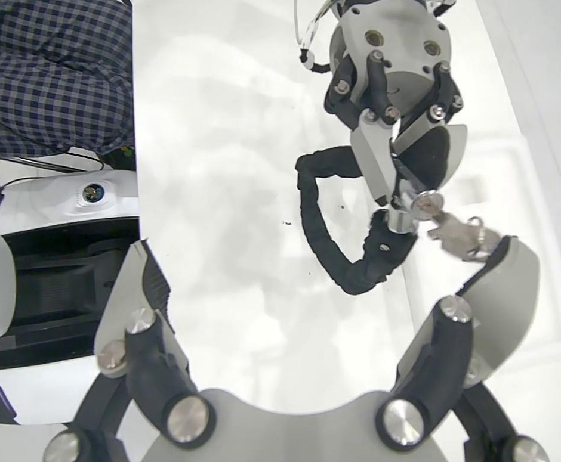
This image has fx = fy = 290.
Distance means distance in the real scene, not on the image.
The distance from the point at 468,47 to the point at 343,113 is 44.9 centimetres.
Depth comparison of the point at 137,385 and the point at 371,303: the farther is the point at 371,303.
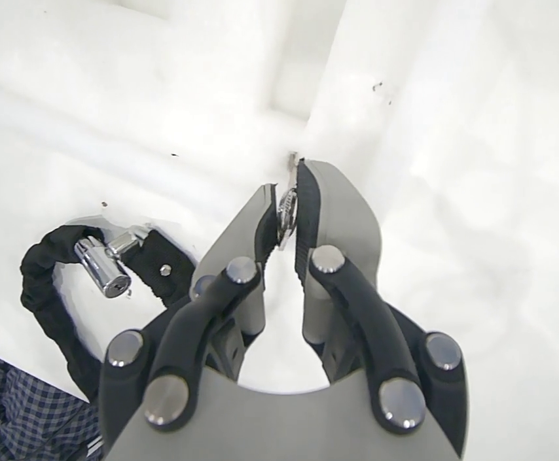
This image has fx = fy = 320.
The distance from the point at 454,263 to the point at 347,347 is 13.8 centimetres.
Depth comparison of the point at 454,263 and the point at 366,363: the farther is the point at 454,263.
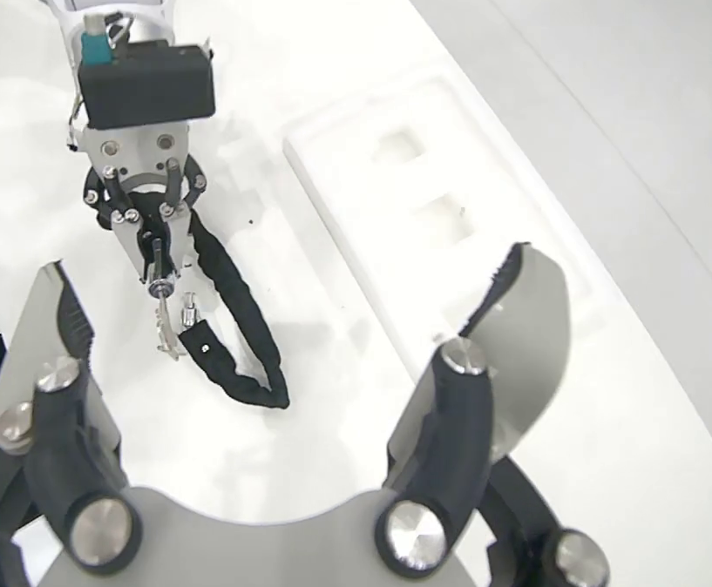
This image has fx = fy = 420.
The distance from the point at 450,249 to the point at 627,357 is 21.9 centimetres.
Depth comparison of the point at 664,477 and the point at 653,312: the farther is the point at 653,312.
